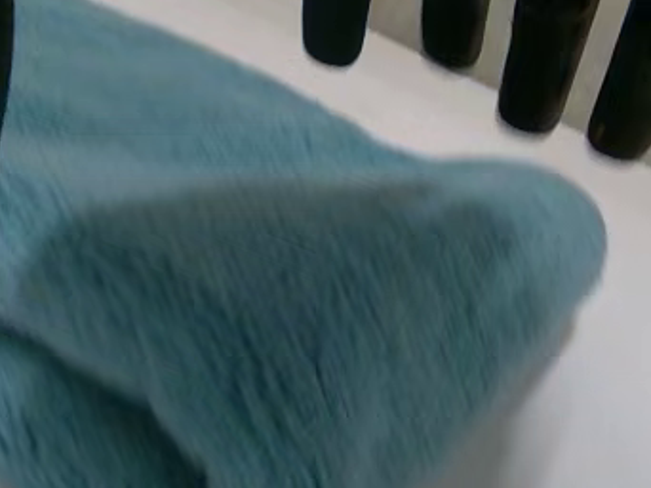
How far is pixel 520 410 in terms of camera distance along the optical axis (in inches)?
14.27

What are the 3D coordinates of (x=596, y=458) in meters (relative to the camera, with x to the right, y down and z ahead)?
(0.129, 0.102, 0.349)

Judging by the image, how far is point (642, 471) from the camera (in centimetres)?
35.0

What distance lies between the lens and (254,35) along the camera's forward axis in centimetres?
63.0

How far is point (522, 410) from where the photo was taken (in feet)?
1.190

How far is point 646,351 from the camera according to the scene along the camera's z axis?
1.368ft

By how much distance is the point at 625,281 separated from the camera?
465 millimetres

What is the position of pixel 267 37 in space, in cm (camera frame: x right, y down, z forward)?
(-4.8, -16.8, 63.3)

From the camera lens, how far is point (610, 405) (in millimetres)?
378

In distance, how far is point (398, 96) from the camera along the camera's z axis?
579 mm

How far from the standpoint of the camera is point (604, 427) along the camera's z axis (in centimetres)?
36.5
